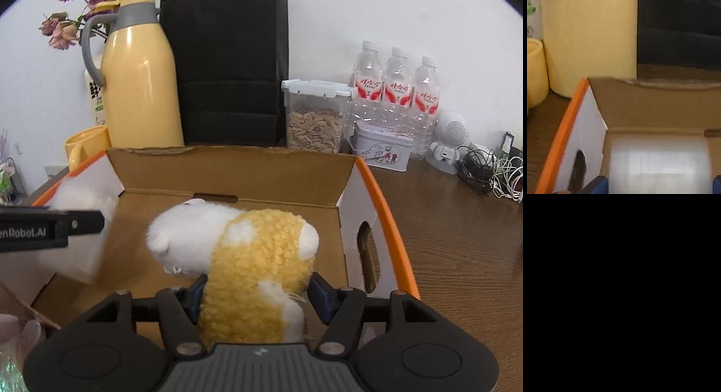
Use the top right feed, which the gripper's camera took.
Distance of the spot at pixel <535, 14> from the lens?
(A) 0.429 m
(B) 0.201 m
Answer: A
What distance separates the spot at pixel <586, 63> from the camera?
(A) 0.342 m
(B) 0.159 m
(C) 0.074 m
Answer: A
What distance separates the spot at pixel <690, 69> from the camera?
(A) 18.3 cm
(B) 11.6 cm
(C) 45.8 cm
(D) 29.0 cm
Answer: C
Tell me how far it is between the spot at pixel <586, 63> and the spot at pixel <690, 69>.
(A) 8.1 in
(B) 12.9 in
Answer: A
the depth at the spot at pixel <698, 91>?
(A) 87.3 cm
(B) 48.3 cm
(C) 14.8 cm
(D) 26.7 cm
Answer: D
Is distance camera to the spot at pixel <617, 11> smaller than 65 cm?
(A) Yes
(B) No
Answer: A
